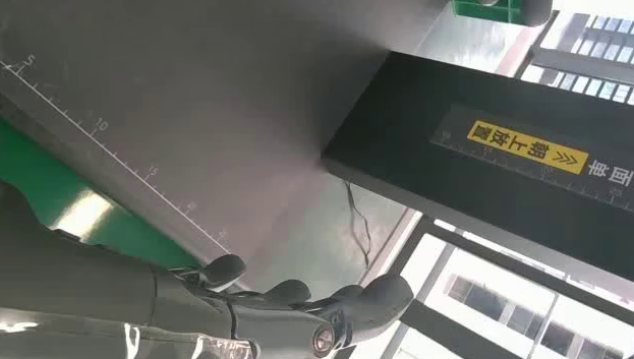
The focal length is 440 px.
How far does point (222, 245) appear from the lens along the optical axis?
14.23 inches

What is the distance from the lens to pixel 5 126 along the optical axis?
0.646 ft

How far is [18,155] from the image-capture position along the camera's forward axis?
20.7cm

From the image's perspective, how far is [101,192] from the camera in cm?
25.3
